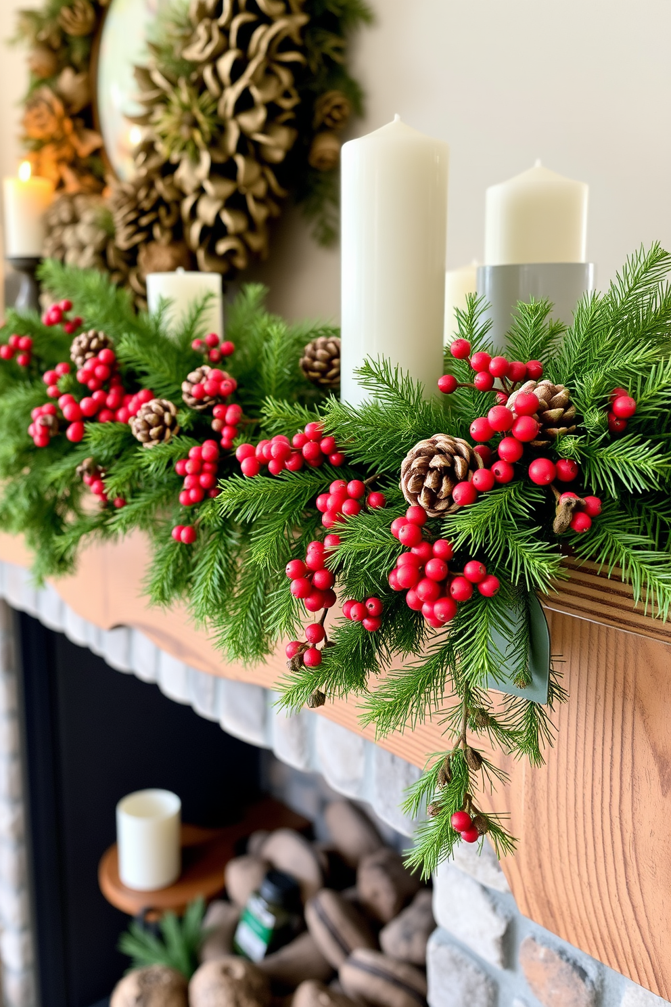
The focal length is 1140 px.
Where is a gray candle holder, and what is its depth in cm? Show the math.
Pixel: (529, 287)
Edge pixels: (487, 301), (594, 275)
Apparent span = sqrt((594 - 487)^2 + (301 - 275)^2) = 110 px
Actual span: about 9.9 cm
Depth = focal length * actual span / apparent span = 1140 * 9.9 / 110 = 102.6 cm
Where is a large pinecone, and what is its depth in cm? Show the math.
Pixel: (437, 472)
Edge pixels: (414, 503), (460, 438)
Apparent span = sqrt((460 - 414)^2 + (503 - 438)^2) = 80 px
Actual span: about 5.7 cm
Depth = focal length * actual span / apparent span = 1140 * 5.7 / 80 = 81.2 cm
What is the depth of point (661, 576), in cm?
77.3
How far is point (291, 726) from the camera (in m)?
1.382
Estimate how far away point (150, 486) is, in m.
1.163
